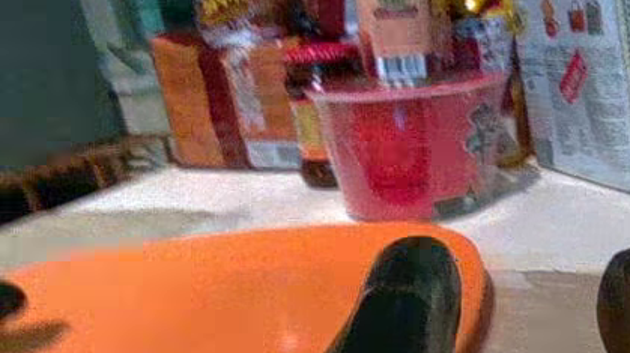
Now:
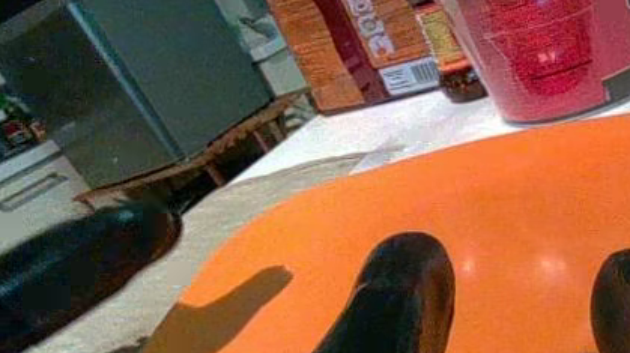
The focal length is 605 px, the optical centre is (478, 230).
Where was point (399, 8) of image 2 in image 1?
[278, 94]
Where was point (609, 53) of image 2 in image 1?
[443, 181]
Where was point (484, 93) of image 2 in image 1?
[336, 186]
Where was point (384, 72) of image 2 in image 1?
[250, 144]
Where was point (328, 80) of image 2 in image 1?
[193, 136]
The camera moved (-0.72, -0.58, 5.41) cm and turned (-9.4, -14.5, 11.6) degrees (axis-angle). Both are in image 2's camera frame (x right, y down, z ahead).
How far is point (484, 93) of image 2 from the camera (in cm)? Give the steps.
Same point in image 1: (336, 186)
Lens distortion: small
With the camera's turn undone = (336, 186) rotated by (9.4, 14.5, -11.6) degrees = (474, 101)
Disparity in x = 474 - 484 = -10 px
Pixels from centre = 474 - 478 = -4 px
Depth = (focal length · move right - pixels from centre · move ahead) / disparity = (605 · (-0.72) - (-4) · 5.41) / (-10) = (-435.6 - (-21.64)) / (-10) = -413.96 / (-10) = 41.4 cm
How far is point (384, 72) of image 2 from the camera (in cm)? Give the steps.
Same point in image 1: (250, 144)
Lens distortion: small
With the camera's turn undone = (250, 144) rotated by (9.4, 14.5, -11.6) degrees = (386, 80)
Disparity in y = 80 - 72 = 8 px, too small to triangulate
Depth by eye ≈ 50.1 cm
